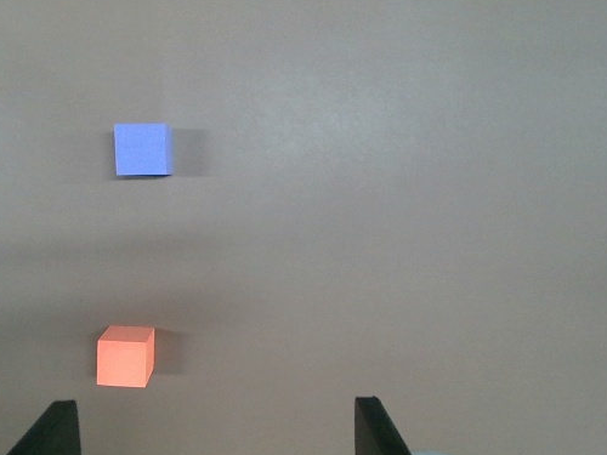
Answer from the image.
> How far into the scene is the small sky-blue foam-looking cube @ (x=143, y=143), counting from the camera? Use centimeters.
The depth is 55.1 centimeters.
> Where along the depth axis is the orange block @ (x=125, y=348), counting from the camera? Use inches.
Looks like 23.0 inches.
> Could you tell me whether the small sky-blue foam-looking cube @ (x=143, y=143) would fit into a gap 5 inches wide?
Yes
